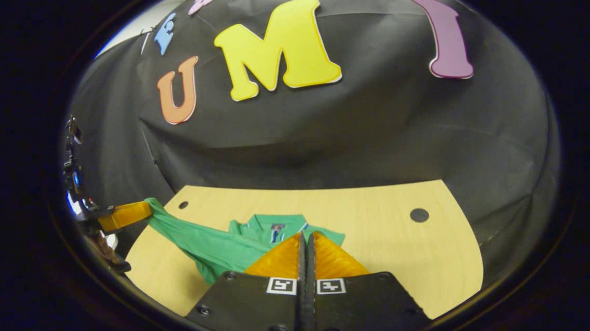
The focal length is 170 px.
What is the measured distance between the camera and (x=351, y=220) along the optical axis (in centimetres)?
37.8

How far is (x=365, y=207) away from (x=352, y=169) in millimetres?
139

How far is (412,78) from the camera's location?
0.255 m

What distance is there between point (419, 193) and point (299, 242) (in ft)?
1.427

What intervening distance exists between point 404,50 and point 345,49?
0.137m

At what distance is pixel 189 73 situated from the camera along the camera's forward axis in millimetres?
440

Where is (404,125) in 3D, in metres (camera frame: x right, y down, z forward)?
(0.273, -0.113, 0.344)

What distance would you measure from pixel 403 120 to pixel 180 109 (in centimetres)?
78.3

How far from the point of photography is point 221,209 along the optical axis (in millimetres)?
516

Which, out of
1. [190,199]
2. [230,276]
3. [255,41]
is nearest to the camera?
[230,276]

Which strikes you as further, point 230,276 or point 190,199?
point 190,199

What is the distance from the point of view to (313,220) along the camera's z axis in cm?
40.9

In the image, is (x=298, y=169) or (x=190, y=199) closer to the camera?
(x=298, y=169)

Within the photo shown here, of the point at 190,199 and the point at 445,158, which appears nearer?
the point at 445,158

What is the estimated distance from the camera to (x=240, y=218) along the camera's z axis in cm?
46.6

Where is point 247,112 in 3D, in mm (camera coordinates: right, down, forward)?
(-145, -181, 470)

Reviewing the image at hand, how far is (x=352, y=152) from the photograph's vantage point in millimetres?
448

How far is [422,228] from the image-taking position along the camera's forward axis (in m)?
0.282

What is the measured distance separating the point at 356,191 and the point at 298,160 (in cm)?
20.9

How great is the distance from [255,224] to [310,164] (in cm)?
26.2

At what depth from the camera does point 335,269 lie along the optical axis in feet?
0.269

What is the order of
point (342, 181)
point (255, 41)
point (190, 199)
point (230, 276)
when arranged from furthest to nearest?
point (190, 199) > point (342, 181) > point (255, 41) > point (230, 276)

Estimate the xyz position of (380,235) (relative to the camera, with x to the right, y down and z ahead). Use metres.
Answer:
(0.190, 0.183, 0.311)
